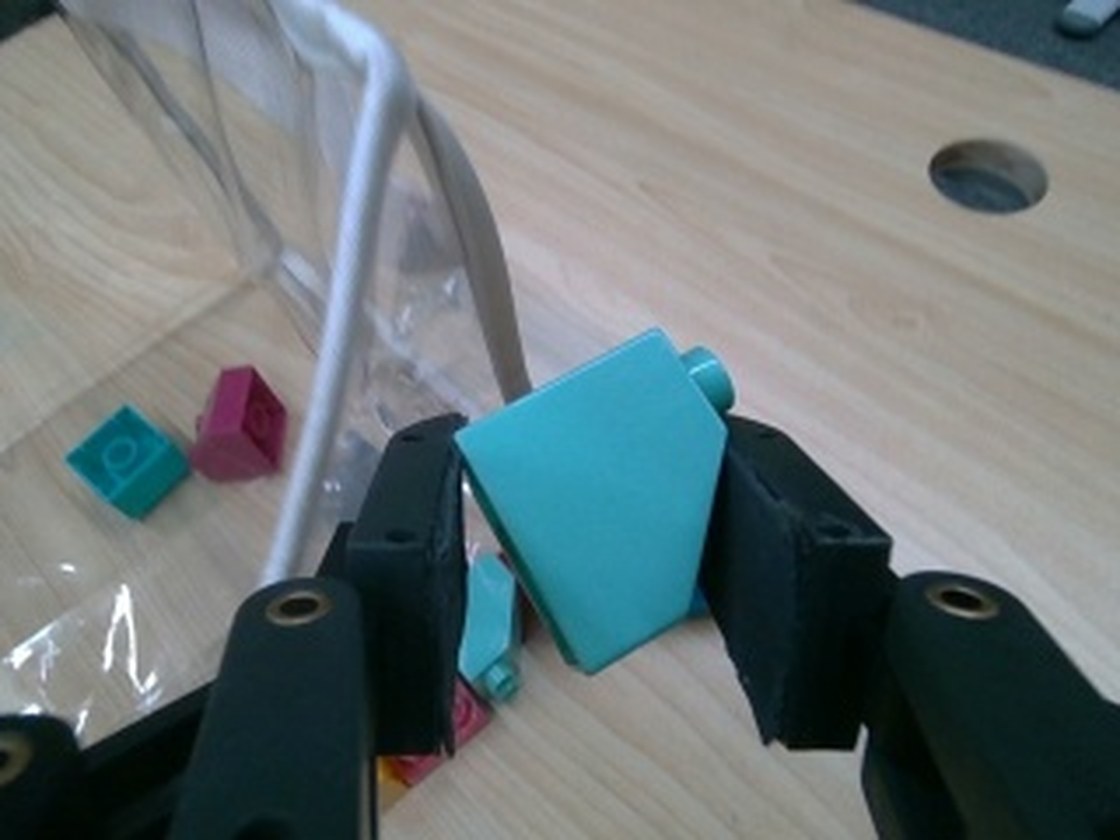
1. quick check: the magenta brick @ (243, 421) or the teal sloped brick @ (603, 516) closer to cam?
teal sloped brick
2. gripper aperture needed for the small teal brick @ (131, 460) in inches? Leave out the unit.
1.5
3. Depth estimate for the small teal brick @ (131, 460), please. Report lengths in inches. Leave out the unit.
11.5
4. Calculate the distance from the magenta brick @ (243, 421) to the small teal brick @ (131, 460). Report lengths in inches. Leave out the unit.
1.9
